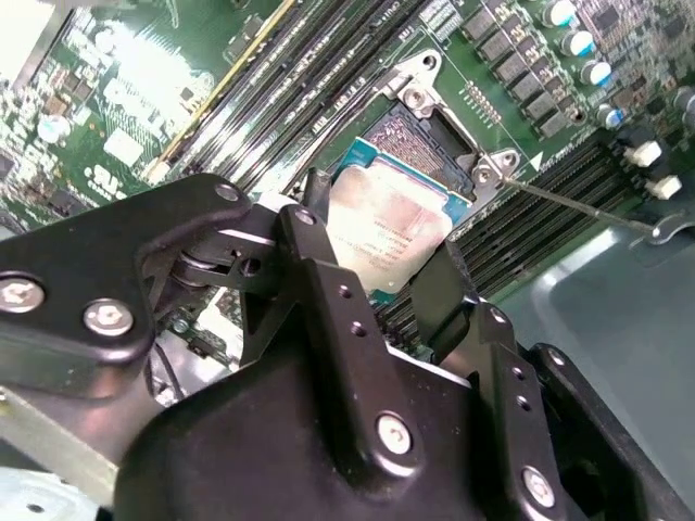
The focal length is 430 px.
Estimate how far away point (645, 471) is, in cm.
8.8
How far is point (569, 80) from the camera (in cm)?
17.6
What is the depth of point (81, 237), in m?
0.073
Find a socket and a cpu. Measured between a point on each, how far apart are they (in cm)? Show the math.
Socket: pixel (418, 135), depth ≈ 18.3 cm
Cpu: pixel (386, 223), depth ≈ 14.8 cm
Gap across the image ≈ 4.4 cm
Depth gap = 18.3 - 14.8 = 3.5 cm
Total distance = sqrt(gap across the image^2 + depth gap^2) = sqrt(4.4^2 + 3.5^2) = 5.6 cm
